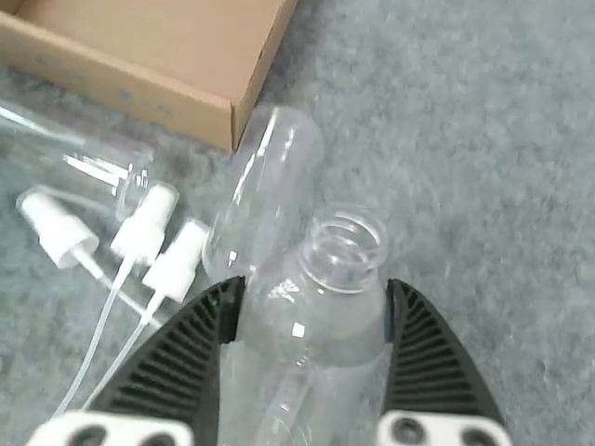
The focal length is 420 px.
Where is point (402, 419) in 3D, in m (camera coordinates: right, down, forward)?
(0.019, 0.036, 0.076)

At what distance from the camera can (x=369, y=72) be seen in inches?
11.03

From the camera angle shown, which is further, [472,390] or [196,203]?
[196,203]

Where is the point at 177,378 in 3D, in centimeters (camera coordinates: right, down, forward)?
(-2.5, 3.4, 9.0)

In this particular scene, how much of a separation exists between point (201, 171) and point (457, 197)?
159mm

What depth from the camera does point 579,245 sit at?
0.855ft

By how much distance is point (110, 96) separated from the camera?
243 mm

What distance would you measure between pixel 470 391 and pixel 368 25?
10.37 inches

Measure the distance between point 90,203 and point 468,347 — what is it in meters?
0.23

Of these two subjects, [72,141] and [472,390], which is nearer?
[472,390]

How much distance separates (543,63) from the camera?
29.2 cm

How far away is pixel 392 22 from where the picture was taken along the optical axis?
0.29 metres

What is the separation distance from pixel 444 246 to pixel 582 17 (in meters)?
0.21

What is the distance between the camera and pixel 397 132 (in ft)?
0.89

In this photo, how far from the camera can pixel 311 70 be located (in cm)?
27.5

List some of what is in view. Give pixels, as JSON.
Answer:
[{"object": "faint clear bottle", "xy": [74, 148]}, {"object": "open-necked clear bottle", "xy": [324, 308]}]

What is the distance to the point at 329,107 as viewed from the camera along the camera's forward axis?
27.0cm
